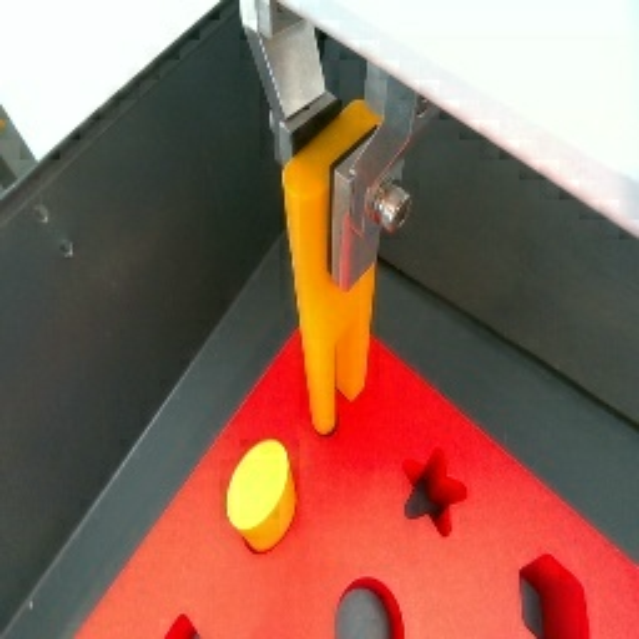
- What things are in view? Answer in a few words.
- Metal gripper, yellow-orange pieces, red board with holes, dark grey bin
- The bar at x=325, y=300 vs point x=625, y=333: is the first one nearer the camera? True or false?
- True
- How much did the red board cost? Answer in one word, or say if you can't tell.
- Unknown
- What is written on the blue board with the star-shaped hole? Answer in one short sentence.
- The board with the star-shaped hole is red, not blue, and no writing is visible on it.
